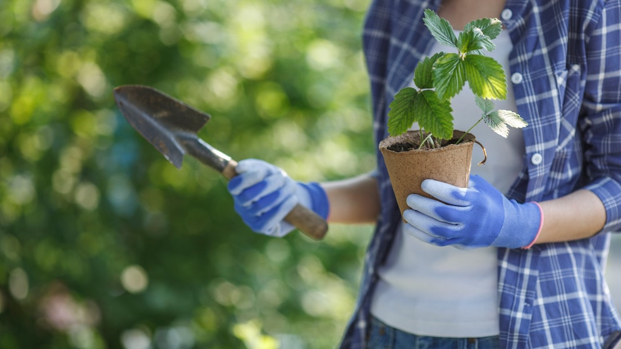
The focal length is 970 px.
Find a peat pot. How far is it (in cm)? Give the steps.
Pixel: (425, 162)
Edge pixels: (387, 167), (483, 152)
Span in the image = sqrt((483 - 387)^2 + (167 - 152)^2) = 97 px
Real span: about 10.5 cm
Depth = focal length * real span / span in the image = 970 * 10.5 / 97 = 105.0 cm
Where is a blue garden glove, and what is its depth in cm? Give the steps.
Pixel: (472, 217)
Edge pixels: (405, 211), (542, 224)
Span in the image = sqrt((542 - 405)^2 + (224 - 211)^2) = 138 px
Real span: about 15.3 cm
Depth = focal length * real span / span in the image = 970 * 15.3 / 138 = 107.5 cm
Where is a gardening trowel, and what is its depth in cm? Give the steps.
Pixel: (183, 139)
Edge pixels: (116, 89), (324, 235)
Span in the image = sqrt((324 - 116)^2 + (235 - 89)^2) = 254 px
Real span: about 33.4 cm
Depth = focal length * real span / span in the image = 970 * 33.4 / 254 = 127.6 cm
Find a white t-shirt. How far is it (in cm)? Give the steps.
Pixel: (454, 271)
Edge pixels: (424, 334), (506, 34)
Span in the image = sqrt((506 - 424)^2 + (334 - 34)^2) = 311 px
Real span: about 38.0 cm
Depth = focal length * real span / span in the image = 970 * 38.0 / 311 = 118.5 cm
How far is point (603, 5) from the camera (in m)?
1.093
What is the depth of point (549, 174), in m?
1.152
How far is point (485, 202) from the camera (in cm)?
107.1
